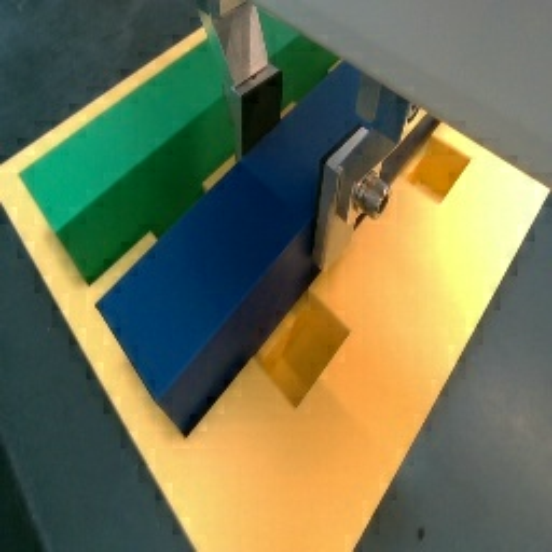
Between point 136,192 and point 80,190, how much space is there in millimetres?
22

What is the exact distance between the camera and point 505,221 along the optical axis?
0.153m

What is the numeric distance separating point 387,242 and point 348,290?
27mm

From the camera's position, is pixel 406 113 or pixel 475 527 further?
pixel 475 527

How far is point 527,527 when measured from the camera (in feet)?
0.483

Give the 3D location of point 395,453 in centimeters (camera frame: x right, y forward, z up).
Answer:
(4.2, 11.3, -4.4)

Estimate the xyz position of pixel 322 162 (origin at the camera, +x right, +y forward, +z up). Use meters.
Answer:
(0.017, 0.106, 0.027)

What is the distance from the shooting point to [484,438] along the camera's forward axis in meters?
0.164

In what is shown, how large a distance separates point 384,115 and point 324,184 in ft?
0.076

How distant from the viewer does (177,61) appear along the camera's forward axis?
0.177 metres

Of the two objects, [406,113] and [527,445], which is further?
[527,445]

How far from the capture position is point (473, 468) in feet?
0.519

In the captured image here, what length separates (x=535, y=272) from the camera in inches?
7.98

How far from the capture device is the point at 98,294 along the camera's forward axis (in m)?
0.150

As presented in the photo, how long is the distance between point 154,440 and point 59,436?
0.092 metres

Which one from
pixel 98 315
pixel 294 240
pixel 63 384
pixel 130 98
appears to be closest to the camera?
pixel 294 240

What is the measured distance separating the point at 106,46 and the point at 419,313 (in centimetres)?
30.5

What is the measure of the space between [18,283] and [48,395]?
2.89 inches

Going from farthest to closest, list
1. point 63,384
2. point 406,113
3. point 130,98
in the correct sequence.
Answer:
point 63,384, point 130,98, point 406,113

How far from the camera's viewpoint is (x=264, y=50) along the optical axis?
127 mm

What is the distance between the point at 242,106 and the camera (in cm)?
12.5

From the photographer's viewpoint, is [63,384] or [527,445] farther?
[63,384]

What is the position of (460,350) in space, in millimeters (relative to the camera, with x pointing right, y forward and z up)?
(72, 127, -20)
